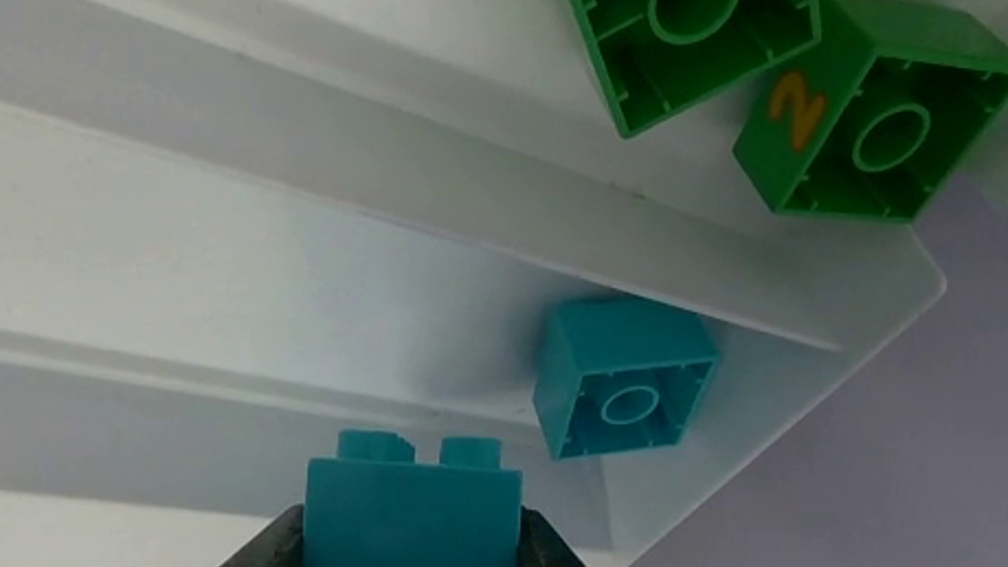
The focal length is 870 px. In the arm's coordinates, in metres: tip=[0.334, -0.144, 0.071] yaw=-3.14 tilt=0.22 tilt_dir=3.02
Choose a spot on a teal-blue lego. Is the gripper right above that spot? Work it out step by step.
Teal-blue lego: at (394, 524)
Going straight down, the gripper lands at: (366, 310)
Offset right in the picture ≈ -0.004 m
Offset up in the picture ≈ 0.022 m (measured in the arm's xy plane; from this camera angle, the point appears below the landing spot)
Picture right, in the arm's axes = (cos(yaw), sin(yaw)) = (cos(-3.14), sin(-3.14)) = (-1.000, -0.002)
Picture up, in the arm's axes = (-sin(yaw), cos(yaw)) = (0.002, -1.000)
Move = offset right · picture right + offset up · picture up = -0.004 · (-1.000, -0.002) + 0.022 · (0.002, -1.000) = (0.004, -0.022) m
Goal = tip + move = (0.334, -0.144) + (0.004, -0.022) = (0.338, -0.166) m
Distance to move = √(0.004² + (-0.022)²) = 0.022 m
Lined up (within 0.02 m)? 0.022 ≥ 0.02, so no
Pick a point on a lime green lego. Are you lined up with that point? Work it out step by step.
Lime green lego: at (857, 132)
Going straight down, the gripper lands at: (366, 310)
Offset right in the picture ≈ 0.083 m
Offset up in the picture ≈ 0.046 m
Picture right, in the arm's axes = (cos(yaw), sin(yaw)) = (cos(-3.14), sin(-3.14)) = (-1.000, -0.002)
Picture up, in the arm's axes = (-sin(yaw), cos(yaw)) = (0.002, -1.000)
Move = offset right · picture right + offset up · picture up = 0.083 · (-1.000, -0.002) + 0.046 · (0.002, -1.000) = (-0.083, -0.046) m
Goal = tip + move = (0.334, -0.144) + (-0.083, -0.046) = (0.251, -0.190) m
Distance to move = √((-0.083)² + (-0.046)²) = 0.095 m
Lined up (within 0.02 m)? 0.095 ≥ 0.02, so no
